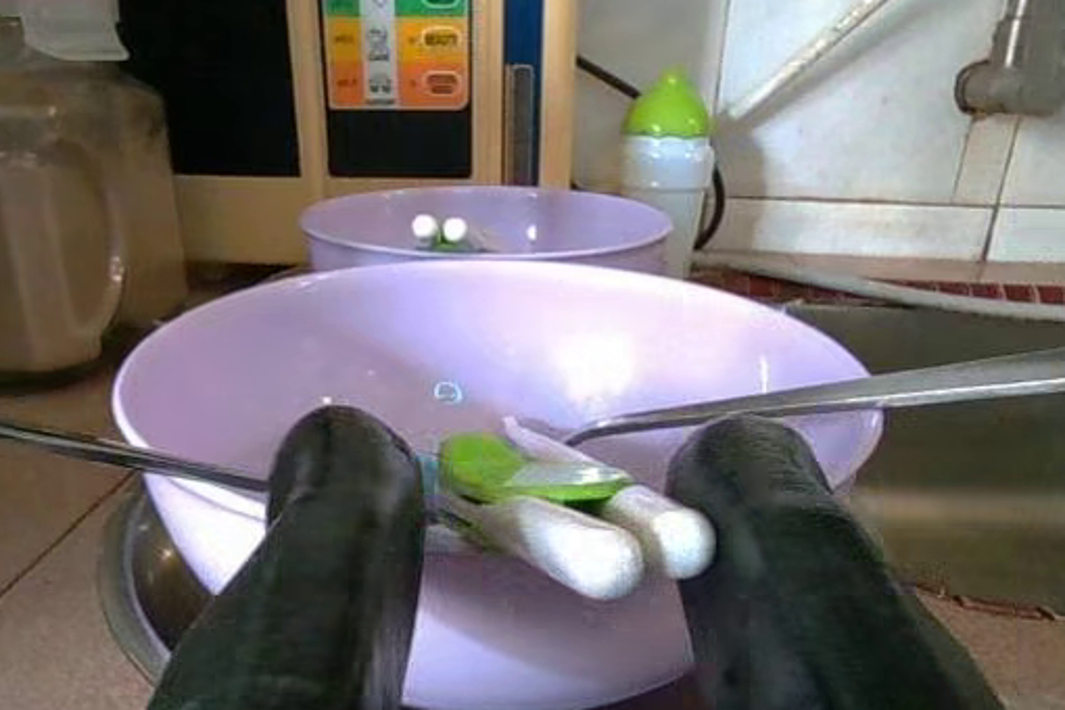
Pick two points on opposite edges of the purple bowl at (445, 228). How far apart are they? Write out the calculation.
Actual size ≈ 14.3 cm
Edges: (303, 227), (669, 230)
Apparent size = sqrt((669 - 303)^2 + (230 - 227)^2) = 366 px
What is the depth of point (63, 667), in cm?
18.8
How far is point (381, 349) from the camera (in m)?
0.227
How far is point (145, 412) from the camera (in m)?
0.156
